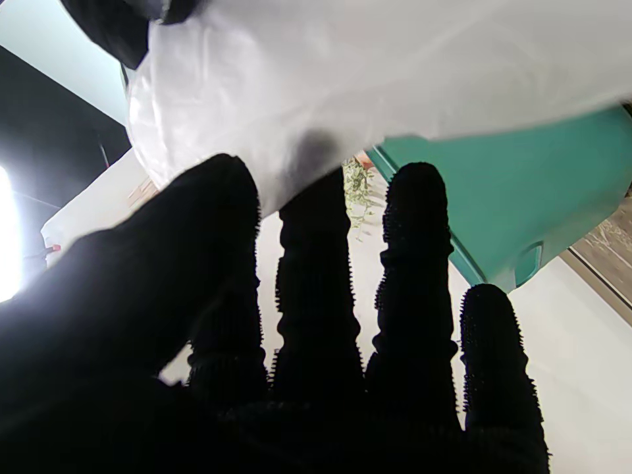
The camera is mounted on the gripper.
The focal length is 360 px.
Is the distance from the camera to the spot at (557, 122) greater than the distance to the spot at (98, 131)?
no
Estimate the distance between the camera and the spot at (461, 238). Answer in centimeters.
~25.2 cm
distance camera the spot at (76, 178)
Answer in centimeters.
~280.3 cm
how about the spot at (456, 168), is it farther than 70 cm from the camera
no
